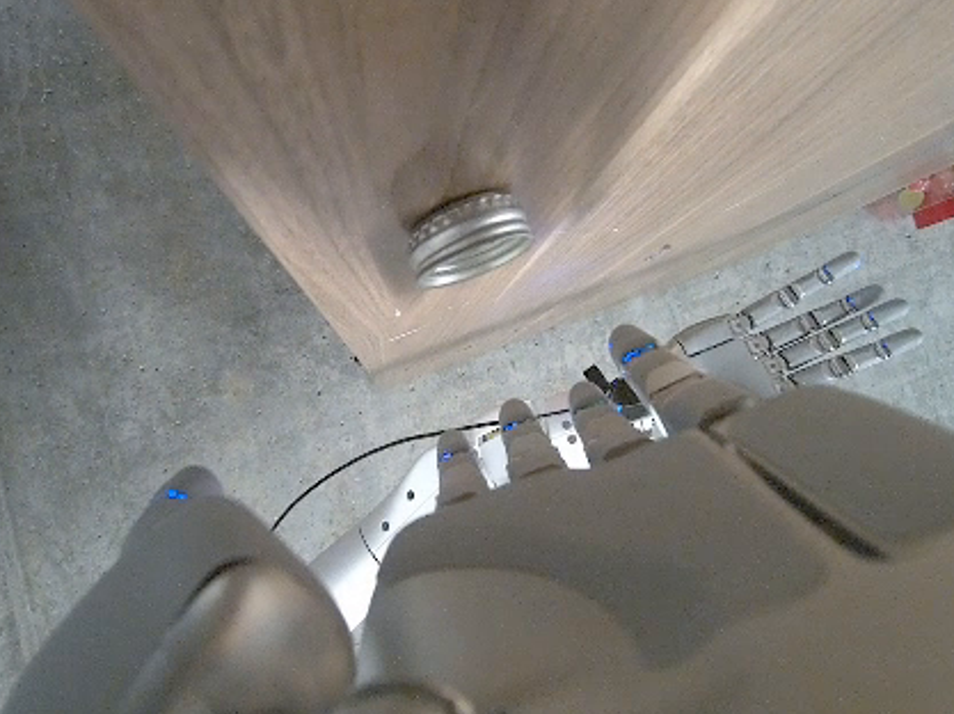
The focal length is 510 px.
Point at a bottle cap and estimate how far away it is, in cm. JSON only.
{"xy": [470, 241], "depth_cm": 14.2}
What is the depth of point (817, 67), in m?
0.15
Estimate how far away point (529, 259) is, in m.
0.27
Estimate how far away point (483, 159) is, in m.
0.13
